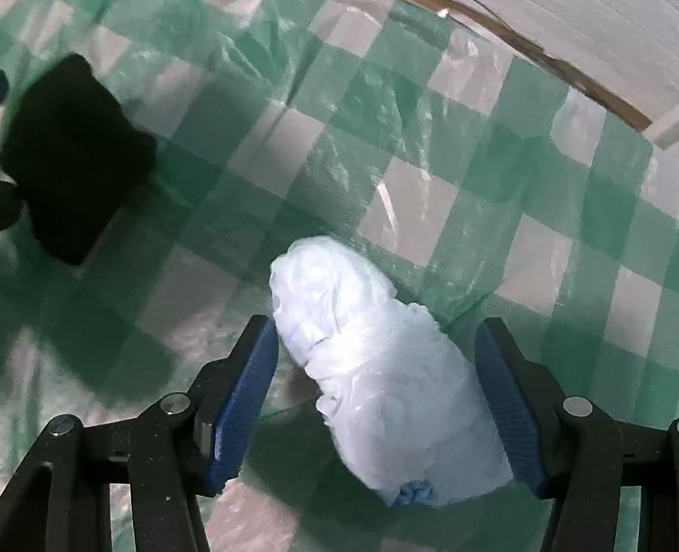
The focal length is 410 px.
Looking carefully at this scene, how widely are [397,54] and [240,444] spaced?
6.16 inches

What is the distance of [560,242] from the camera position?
151 mm

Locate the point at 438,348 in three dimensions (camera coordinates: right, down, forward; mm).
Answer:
(26, 20, 106)

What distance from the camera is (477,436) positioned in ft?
0.32

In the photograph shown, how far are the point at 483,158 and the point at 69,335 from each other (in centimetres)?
18.1

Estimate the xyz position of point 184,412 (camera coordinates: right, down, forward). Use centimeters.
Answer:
(-3.3, 2.9, 7.9)

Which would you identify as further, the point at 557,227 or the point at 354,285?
the point at 557,227

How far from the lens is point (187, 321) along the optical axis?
0.14 metres

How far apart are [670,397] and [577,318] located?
0.234ft

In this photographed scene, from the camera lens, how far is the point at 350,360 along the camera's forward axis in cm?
10.5

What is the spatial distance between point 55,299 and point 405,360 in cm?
13.5

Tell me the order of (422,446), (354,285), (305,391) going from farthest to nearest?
(305,391) > (354,285) > (422,446)

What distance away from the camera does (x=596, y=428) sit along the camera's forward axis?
6.6 centimetres

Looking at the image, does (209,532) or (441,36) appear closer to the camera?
(209,532)

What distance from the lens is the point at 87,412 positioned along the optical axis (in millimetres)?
129

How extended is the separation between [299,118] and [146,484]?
13.9 centimetres

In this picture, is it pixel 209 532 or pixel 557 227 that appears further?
pixel 557 227

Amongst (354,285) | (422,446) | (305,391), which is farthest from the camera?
(305,391)

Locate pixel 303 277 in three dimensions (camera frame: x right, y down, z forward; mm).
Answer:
(-10, 1, 118)

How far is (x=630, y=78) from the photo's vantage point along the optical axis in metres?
0.53

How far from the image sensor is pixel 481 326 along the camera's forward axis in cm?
11.1

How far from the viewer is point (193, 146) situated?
15.1 cm

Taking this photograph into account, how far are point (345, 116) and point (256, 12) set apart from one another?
0.07m
